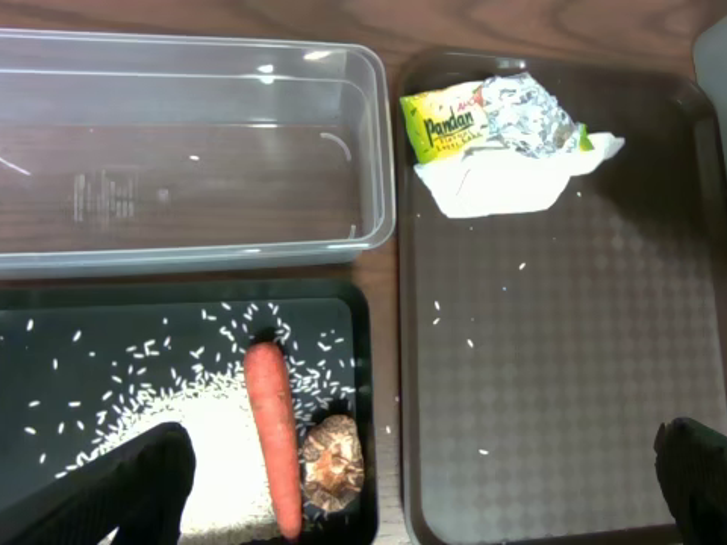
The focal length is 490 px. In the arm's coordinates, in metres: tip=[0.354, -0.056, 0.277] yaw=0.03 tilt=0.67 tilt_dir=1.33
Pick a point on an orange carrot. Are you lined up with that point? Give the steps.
Orange carrot: pixel (273, 432)
Going straight down, the gripper lands at: (345, 387)
Gap right in the picture ≈ -0.048 m
Gap up in the picture ≈ -0.028 m
Picture right, in the arm's axes = (cos(yaw), sin(yaw)) = (cos(0.03), sin(0.03)) = (1.000, 0.030)
Picture up, in the arm's axes = (-sin(yaw), cos(yaw)) = (-0.030, 1.000)
Move = gap right · picture right + gap up · picture up = -0.048 · (1.000, 0.030) + (-0.028) · (-0.030, 1.000) = (-0.047, -0.029) m
Goal = tip + move = (0.354, -0.056) + (-0.047, -0.029) = (0.307, -0.085) m
Length of the move = √((-0.047)² + (-0.029)²) = 0.055 m
Lined up (within 0.02 m)? 0.055 ≥ 0.02, so no
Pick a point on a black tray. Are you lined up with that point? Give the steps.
Black tray: pixel (29, 333)
Going straight down, the gripper lands at: (345, 387)
Gap right in the picture ≈ -0.214 m
Gap up in the picture ≈ 0.035 m
Picture right, in the arm's axes = (cos(yaw), sin(yaw)) = (cos(0.03), sin(0.03)) = (1.000, 0.030)
Picture up, in the arm's axes = (-sin(yaw), cos(yaw)) = (-0.030, 1.000)
Move = gap right · picture right + gap up · picture up = -0.214 · (1.000, 0.030) + 0.035 · (-0.030, 1.000) = (-0.215, 0.029) m
Goal = tip + move = (0.354, -0.056) + (-0.215, 0.029) = (0.139, -0.027) m
Length of the move = √((-0.215)² + 0.029²) = 0.217 m
Lined up (within 0.02 m)? 0.217 ≥ 0.02, so no
